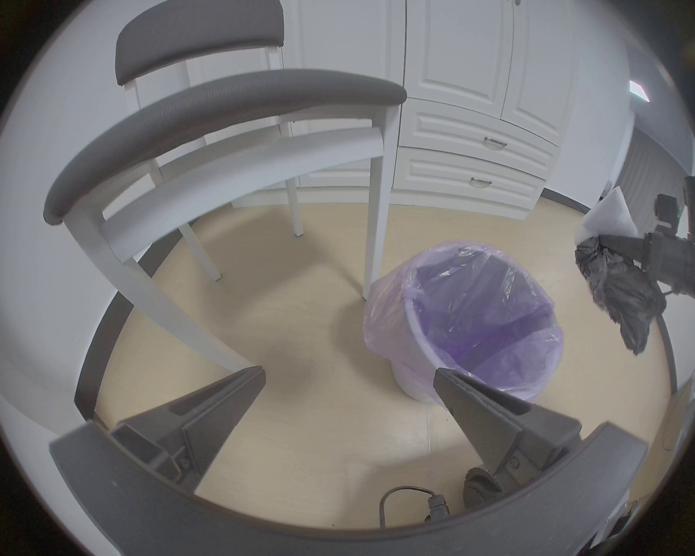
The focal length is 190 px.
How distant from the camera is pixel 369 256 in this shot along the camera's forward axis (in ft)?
1.23

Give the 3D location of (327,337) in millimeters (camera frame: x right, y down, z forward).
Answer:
(-46, 137, 425)

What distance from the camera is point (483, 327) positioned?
27.0 centimetres

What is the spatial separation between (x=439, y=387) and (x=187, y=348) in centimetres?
58.5

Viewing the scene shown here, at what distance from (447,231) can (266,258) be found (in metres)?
0.69

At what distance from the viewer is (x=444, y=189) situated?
2.380ft

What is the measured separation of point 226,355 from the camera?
252mm

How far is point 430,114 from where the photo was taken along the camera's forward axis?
49.4 centimetres

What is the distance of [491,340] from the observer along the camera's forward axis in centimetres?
24.4

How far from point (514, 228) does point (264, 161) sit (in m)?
1.09

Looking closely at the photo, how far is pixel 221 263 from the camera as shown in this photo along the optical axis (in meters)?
0.59

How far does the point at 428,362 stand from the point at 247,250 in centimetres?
67.2

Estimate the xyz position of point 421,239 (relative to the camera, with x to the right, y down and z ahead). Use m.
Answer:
(0.275, -0.145, 0.655)

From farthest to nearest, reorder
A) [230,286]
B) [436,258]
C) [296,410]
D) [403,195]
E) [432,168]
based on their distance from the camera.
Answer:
[403,195] → [432,168] → [230,286] → [296,410] → [436,258]

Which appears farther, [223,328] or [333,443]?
[223,328]

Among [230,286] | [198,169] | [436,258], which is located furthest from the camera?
[230,286]

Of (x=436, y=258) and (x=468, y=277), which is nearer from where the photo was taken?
(x=436, y=258)

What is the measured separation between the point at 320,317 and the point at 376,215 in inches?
11.12

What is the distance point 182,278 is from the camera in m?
0.56

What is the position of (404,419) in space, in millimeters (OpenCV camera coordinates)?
(112, 277, 305)

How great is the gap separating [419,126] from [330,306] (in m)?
0.69

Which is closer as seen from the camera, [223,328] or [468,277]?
[468,277]

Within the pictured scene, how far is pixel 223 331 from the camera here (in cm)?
43.1
